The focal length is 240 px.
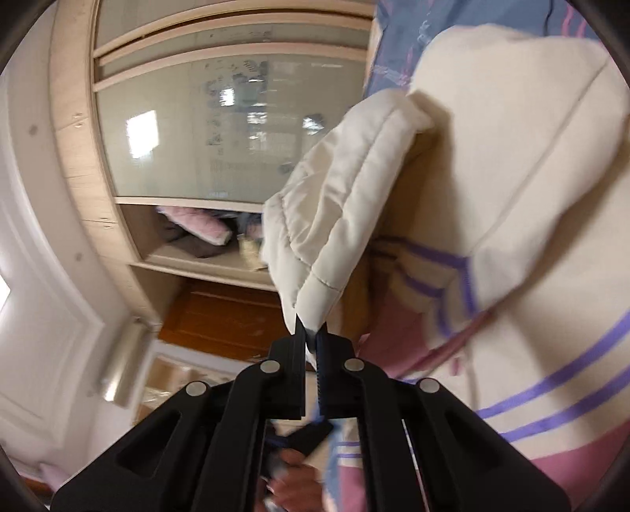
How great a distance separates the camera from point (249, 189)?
113.4cm

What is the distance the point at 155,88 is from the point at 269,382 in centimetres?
129.5

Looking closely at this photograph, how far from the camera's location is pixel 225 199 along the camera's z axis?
1.178 metres

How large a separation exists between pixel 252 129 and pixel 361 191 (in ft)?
3.303

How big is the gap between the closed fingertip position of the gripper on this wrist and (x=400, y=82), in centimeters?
47.0

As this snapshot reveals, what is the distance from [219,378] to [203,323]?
1.874 feet

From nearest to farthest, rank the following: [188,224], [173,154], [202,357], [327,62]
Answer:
[327,62] → [173,154] → [188,224] → [202,357]

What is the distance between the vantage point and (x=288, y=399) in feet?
0.226

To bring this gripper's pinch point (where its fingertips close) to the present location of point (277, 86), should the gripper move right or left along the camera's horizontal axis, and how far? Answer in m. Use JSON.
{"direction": "left", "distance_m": 0.140}

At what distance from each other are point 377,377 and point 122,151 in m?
1.559

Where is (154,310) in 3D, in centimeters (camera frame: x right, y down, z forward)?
(-155.1, 52.3, 198.7)

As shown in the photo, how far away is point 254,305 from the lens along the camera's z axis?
7.913 ft

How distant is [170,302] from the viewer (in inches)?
88.74

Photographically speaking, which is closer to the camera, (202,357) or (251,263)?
(251,263)

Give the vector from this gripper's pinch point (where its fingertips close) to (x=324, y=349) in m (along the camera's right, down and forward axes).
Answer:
(0.004, 0.001, -0.036)

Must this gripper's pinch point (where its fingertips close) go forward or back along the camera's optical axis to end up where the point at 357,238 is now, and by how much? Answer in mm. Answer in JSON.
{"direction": "back", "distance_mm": 20}

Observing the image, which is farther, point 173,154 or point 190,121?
point 173,154

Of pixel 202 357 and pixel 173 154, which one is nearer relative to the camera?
pixel 173 154

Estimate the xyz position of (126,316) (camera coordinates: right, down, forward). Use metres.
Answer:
(-1.995, 0.645, 1.998)

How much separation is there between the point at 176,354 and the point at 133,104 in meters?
2.115

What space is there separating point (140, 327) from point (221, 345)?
37.99 inches

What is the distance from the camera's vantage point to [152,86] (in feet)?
2.429

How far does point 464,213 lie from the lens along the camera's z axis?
0.102m

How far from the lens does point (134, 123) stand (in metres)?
0.863

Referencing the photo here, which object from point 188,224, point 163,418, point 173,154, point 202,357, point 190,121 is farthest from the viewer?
point 202,357

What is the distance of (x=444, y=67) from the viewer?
0.321 ft

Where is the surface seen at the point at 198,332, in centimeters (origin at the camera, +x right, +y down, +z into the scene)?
(-109.0, 73.0, 207.3)
